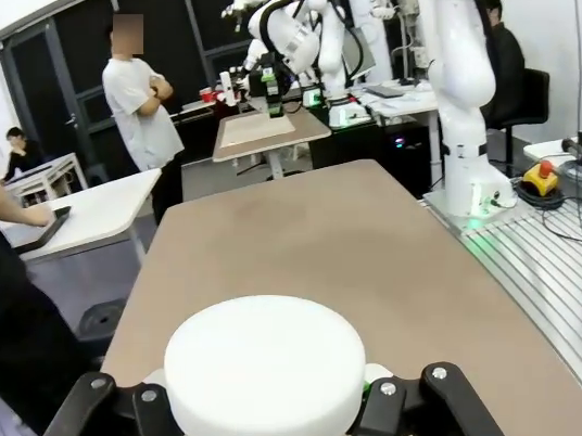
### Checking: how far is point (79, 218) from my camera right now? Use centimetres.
118.1

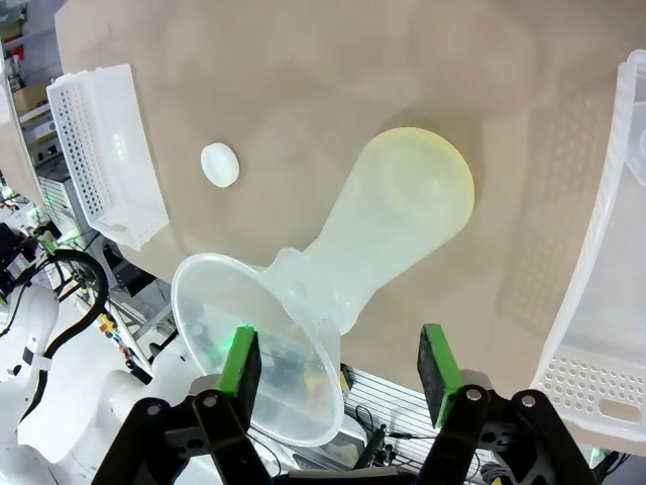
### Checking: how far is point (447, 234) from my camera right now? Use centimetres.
30.8

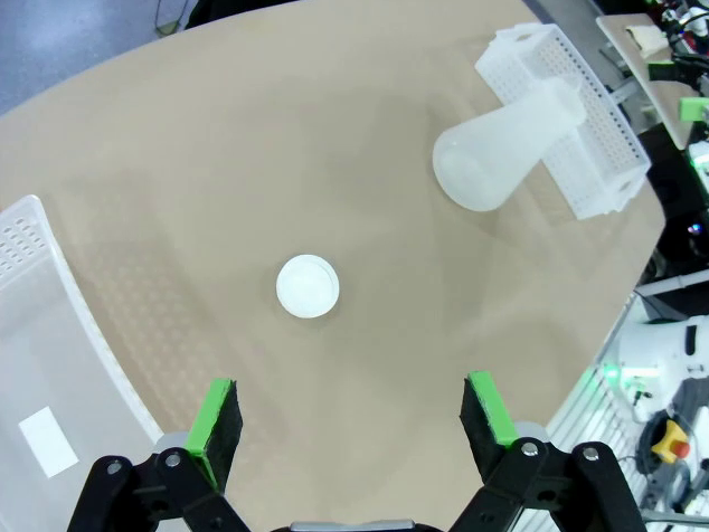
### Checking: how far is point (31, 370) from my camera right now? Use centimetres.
23.8

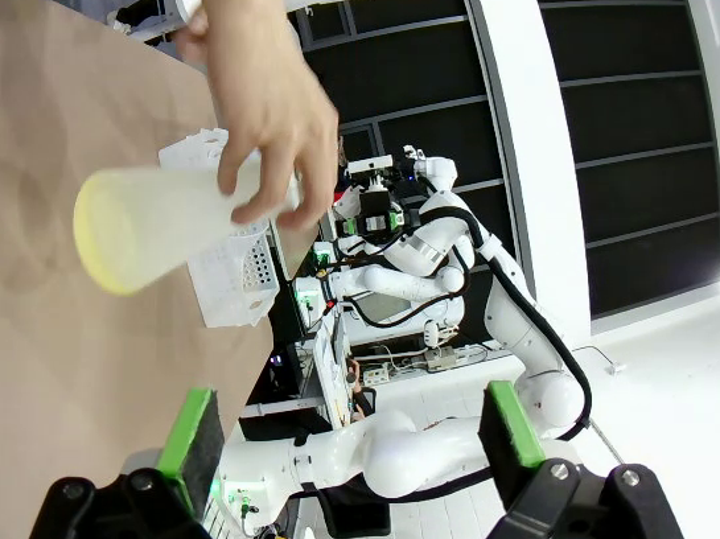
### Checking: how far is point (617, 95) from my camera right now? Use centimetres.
417.9

